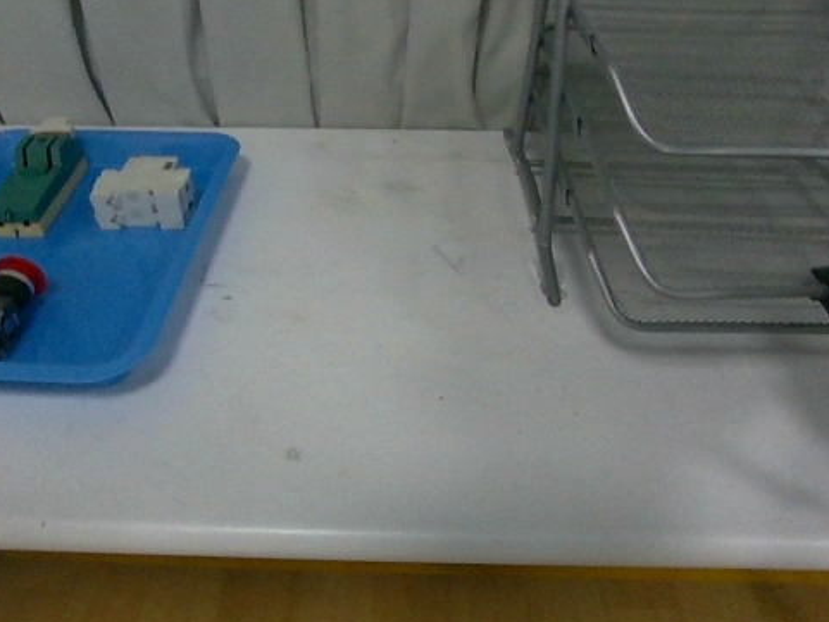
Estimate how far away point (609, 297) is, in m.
0.441
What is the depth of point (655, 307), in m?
0.444
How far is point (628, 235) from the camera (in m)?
0.392
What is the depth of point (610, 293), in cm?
44.3
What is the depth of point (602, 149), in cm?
43.2
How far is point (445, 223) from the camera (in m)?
0.606
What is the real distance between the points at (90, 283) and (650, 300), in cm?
43.4
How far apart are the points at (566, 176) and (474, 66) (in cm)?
21.4
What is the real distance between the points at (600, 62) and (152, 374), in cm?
35.0
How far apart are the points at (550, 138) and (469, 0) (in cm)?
20.0
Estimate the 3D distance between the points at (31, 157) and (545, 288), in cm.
45.9
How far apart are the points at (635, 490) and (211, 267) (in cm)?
33.7
